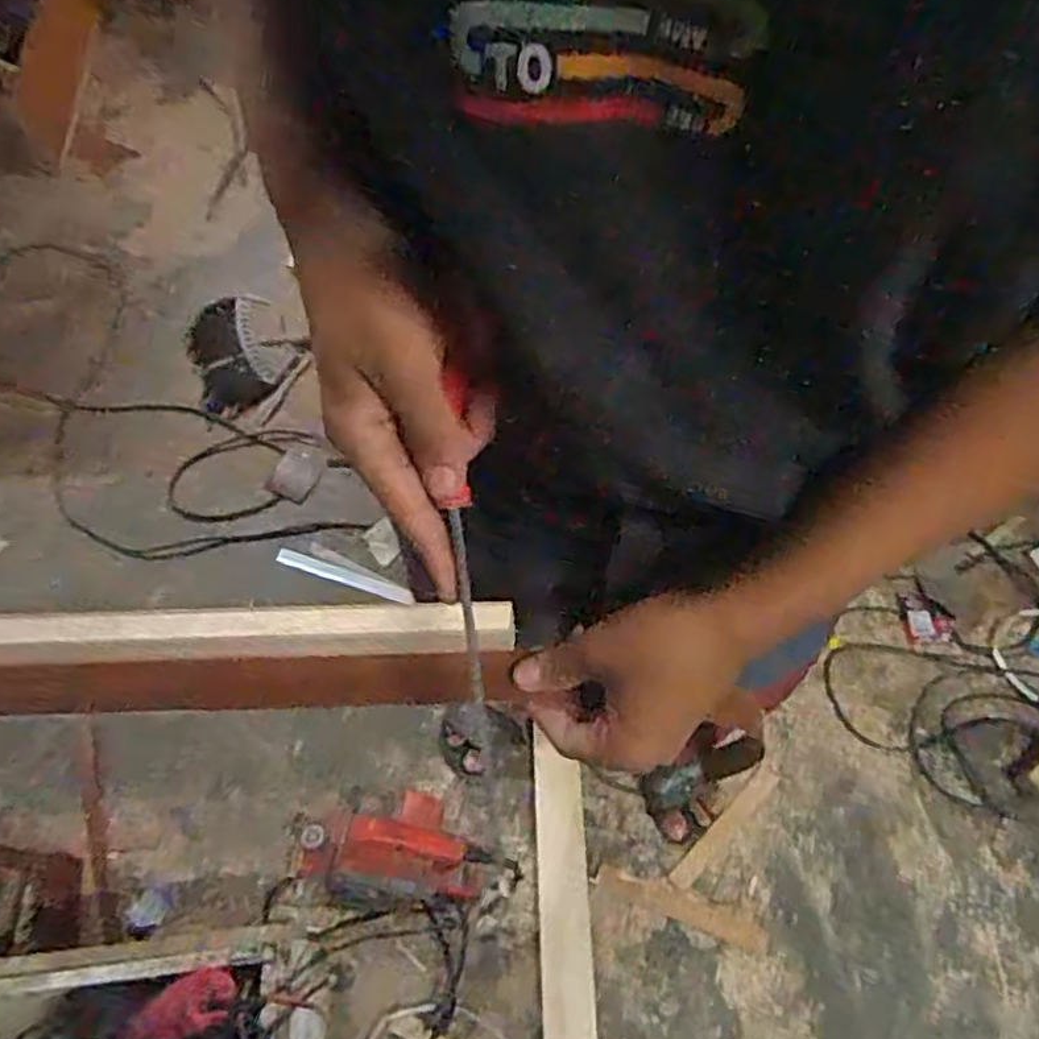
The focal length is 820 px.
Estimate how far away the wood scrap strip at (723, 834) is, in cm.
125.8
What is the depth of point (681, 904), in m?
1.20
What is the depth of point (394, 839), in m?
1.13
